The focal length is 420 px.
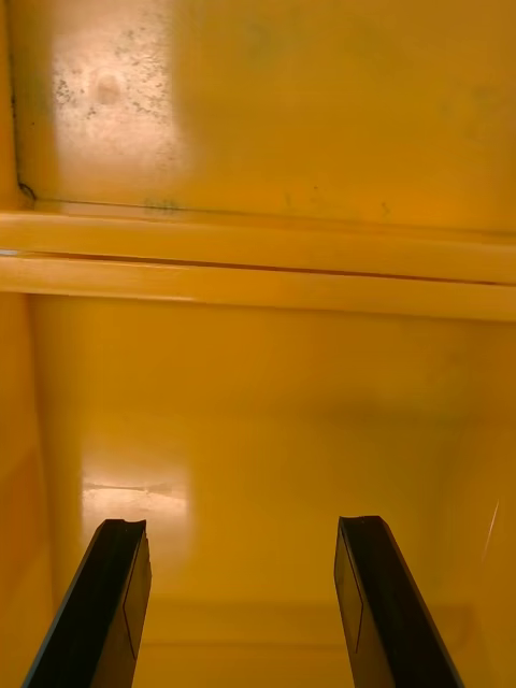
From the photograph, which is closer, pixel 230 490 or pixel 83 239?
pixel 83 239

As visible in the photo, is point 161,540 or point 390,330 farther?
point 161,540

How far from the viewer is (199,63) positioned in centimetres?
20.5

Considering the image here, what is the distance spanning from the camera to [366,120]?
21.4cm

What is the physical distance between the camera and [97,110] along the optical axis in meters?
0.210

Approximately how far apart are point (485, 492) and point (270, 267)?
22.7cm

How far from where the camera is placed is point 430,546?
0.290m

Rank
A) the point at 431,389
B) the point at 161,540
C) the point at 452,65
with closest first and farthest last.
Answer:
the point at 452,65 < the point at 431,389 < the point at 161,540

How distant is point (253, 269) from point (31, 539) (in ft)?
0.728

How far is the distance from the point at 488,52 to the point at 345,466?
0.787 feet

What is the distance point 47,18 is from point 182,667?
1.335 feet

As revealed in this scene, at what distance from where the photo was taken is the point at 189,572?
29.1 centimetres

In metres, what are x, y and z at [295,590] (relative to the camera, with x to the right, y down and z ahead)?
(0.034, 0.182, 0.297)

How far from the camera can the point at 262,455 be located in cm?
26.7

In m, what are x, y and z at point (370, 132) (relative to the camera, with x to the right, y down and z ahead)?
(0.063, -0.103, 0.216)

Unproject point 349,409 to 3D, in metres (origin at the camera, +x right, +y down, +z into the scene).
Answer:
(0.063, 0.046, 0.259)

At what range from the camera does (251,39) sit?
0.203 m

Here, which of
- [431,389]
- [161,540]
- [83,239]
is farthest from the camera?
[161,540]

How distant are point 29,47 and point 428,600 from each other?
16.54 inches

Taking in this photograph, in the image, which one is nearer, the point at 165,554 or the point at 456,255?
the point at 456,255

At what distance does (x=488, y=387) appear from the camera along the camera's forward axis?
10.14 inches

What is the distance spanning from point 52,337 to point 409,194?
8.42 inches

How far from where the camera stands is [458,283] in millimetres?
173
